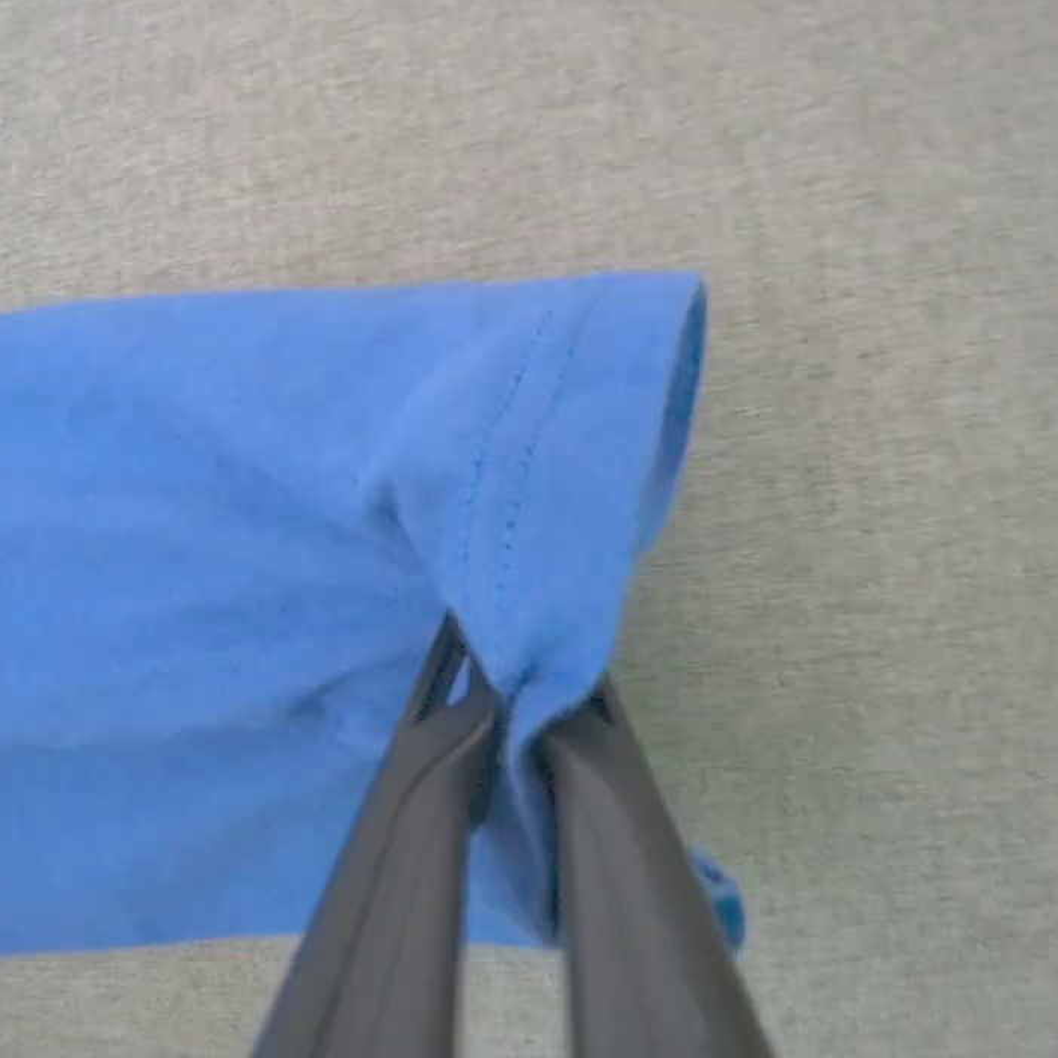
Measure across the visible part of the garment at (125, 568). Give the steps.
True size ≈ 13.8 cm
Edges: (113, 300), (144, 943)
Size in pixels = √((144 - 113)² + (943 - 300)²) = 644 px
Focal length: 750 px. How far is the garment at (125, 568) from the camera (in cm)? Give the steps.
Depth = focal length × true size / size in pixels = 750 × 13.8 / 644 = 16.1 cm
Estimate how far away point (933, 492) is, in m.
0.14
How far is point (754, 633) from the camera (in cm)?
14.1
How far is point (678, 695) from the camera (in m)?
0.14
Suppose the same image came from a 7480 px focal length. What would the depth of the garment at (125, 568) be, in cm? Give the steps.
Depth = focal length × true size / size in pixels = 7480 × 13.8 / 644 = 160.3 cm
